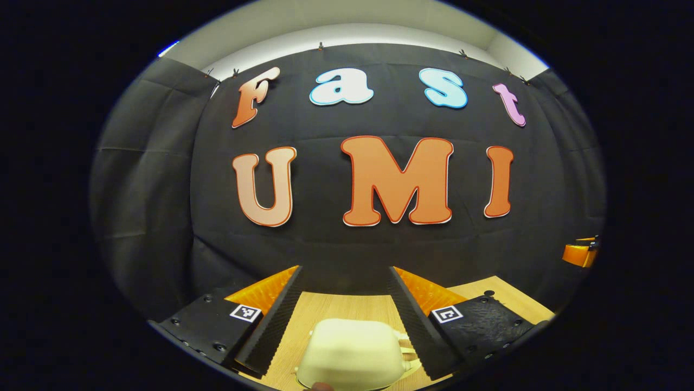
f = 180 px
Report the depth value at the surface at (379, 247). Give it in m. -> 0.373
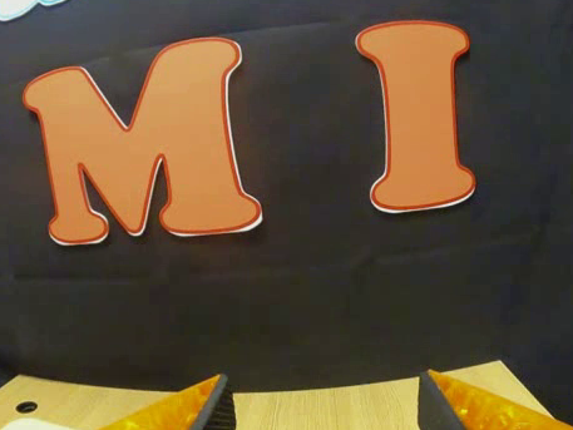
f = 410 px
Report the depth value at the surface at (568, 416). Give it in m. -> 0.603
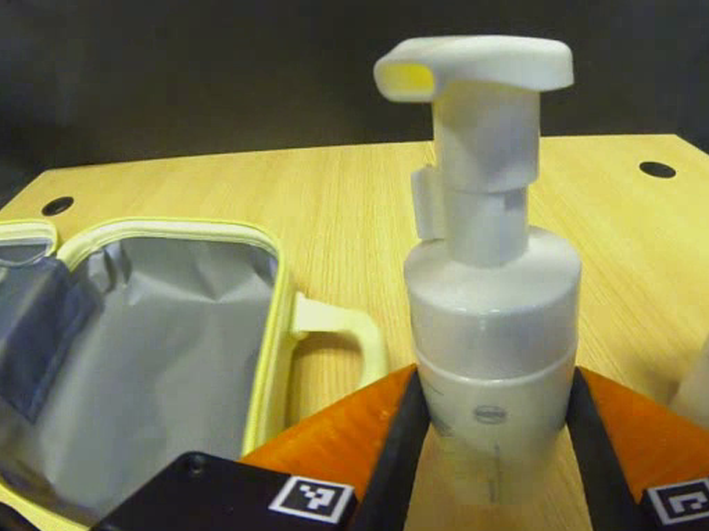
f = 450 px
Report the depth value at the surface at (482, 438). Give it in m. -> 0.123
